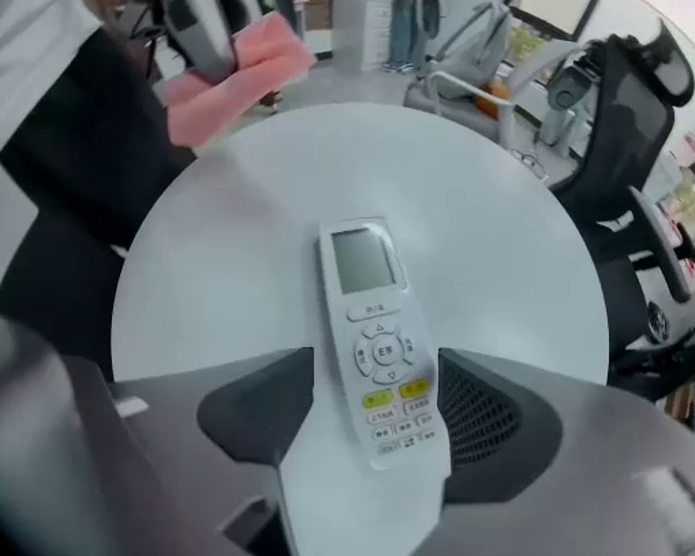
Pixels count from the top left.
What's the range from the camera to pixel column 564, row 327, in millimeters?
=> 131 mm
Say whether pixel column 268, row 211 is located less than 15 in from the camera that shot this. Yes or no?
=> yes
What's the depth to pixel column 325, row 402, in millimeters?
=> 129 mm
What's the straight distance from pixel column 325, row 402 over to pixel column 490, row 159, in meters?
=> 0.30 m
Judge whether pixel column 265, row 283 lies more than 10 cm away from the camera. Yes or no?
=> yes
